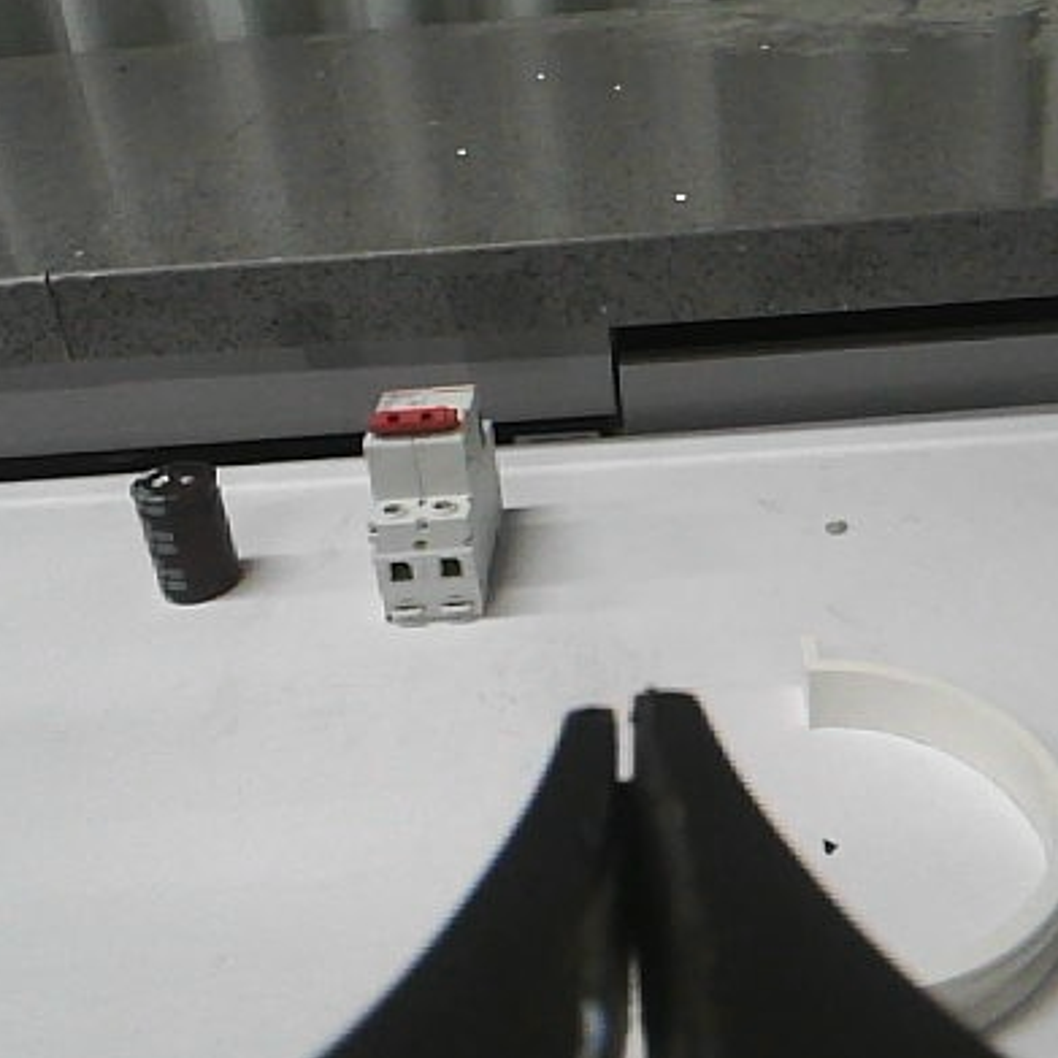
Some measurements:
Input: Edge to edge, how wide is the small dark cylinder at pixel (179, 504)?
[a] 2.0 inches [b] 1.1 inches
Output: [b]
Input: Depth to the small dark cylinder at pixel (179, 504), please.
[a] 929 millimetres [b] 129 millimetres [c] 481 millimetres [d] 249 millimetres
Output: [c]
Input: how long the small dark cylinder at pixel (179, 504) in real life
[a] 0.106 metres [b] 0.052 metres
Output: [b]
